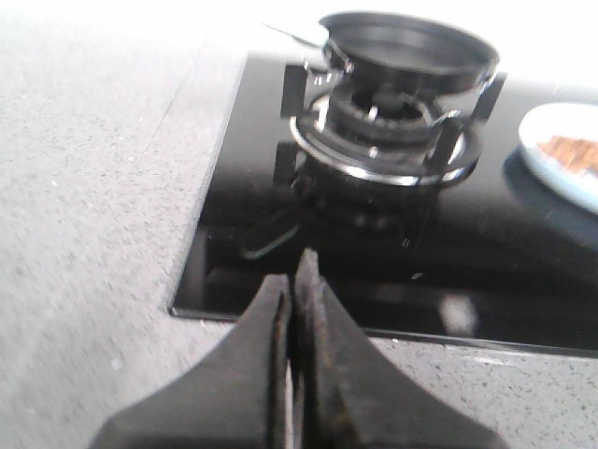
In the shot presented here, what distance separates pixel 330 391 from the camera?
71mm

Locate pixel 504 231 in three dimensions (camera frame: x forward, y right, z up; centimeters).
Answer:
(34.6, 15.3, -2.1)

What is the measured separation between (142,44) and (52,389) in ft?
1.57

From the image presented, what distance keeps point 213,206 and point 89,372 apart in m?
0.14

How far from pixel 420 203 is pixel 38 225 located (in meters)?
0.27

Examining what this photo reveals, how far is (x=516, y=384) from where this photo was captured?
24.3 cm

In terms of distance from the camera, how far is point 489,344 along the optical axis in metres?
0.26

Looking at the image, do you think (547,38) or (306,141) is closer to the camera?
(306,141)

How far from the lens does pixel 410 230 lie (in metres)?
0.33

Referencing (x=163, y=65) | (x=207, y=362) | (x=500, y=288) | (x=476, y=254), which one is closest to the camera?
(x=207, y=362)

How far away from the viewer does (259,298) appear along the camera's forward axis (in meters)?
0.11

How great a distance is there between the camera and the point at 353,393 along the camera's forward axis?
66 millimetres

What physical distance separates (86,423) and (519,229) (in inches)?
12.11

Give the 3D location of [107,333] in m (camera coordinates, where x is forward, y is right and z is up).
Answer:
(0.238, -0.099, -0.067)

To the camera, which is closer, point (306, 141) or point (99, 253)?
point (99, 253)

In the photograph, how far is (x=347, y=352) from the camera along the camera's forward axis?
0.264 ft

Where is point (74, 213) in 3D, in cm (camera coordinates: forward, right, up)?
(31.1, -15.2, -0.7)

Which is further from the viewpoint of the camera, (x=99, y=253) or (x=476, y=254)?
(x=476, y=254)

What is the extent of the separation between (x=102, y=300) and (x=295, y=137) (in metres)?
0.22

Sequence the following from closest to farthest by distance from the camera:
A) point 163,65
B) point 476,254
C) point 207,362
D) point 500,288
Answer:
point 207,362 < point 500,288 < point 476,254 < point 163,65

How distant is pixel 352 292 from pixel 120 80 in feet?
1.18

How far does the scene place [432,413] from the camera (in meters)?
0.06

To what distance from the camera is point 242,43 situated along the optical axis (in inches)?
24.71
